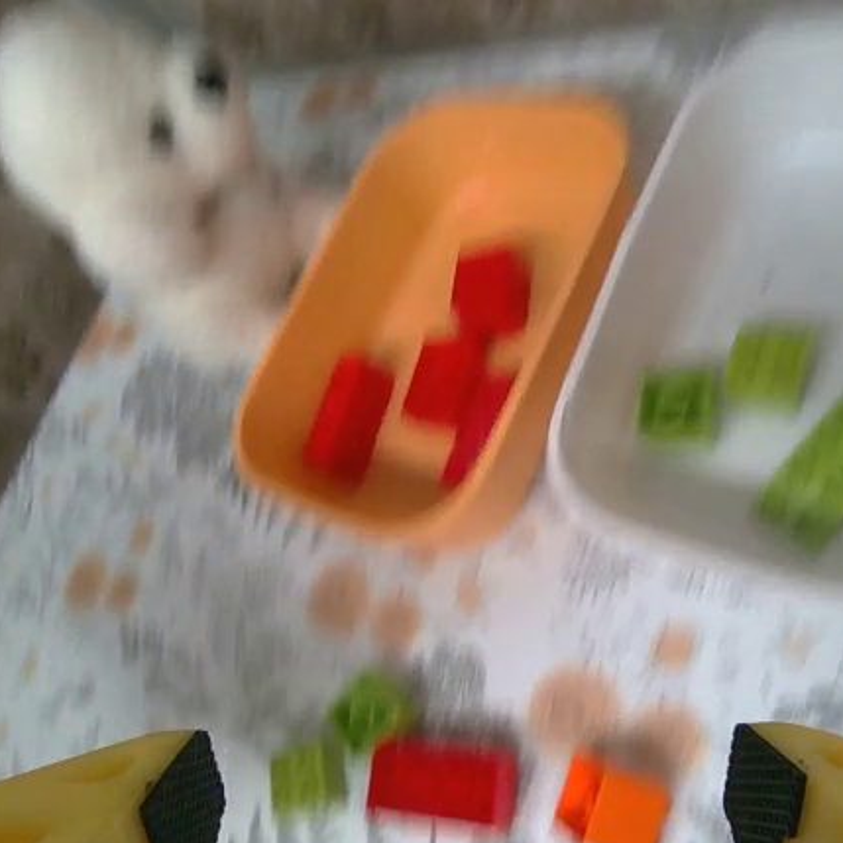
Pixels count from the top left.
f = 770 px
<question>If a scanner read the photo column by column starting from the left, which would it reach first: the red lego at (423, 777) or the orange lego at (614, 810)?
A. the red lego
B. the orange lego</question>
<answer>A</answer>
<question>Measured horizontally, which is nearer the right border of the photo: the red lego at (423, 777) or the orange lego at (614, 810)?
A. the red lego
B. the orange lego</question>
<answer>B</answer>
